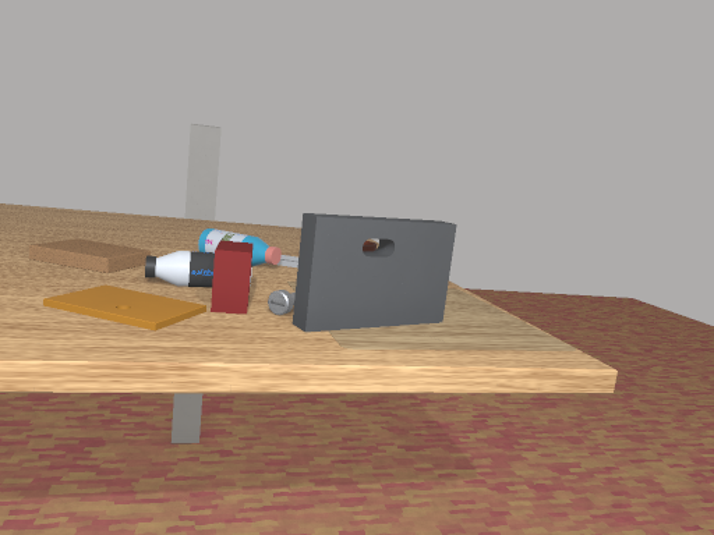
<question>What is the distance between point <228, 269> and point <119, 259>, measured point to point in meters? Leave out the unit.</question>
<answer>0.25</answer>
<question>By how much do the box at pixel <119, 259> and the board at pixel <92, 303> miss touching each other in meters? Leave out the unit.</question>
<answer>0.10</answer>
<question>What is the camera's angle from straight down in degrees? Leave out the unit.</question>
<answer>80</answer>
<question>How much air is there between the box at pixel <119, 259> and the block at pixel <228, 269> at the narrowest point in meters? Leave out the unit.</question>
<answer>0.18</answer>
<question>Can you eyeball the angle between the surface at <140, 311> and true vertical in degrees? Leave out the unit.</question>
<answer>89</answer>
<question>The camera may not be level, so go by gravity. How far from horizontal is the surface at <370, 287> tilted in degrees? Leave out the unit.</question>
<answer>90</answer>
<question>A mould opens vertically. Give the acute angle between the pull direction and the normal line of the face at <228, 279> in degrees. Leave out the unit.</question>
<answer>90</answer>
